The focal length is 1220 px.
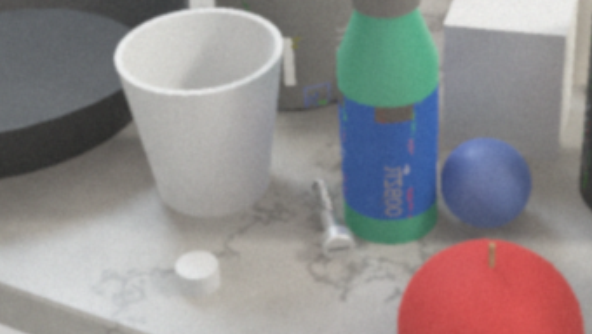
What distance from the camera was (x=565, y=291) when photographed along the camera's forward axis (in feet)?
1.567

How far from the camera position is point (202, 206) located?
0.612m

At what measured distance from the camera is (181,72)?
63.5 cm

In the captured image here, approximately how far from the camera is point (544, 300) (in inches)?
18.39

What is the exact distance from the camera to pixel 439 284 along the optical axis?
0.475 meters

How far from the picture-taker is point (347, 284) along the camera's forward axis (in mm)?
571

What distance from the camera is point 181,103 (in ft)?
1.850

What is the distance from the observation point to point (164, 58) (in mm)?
627
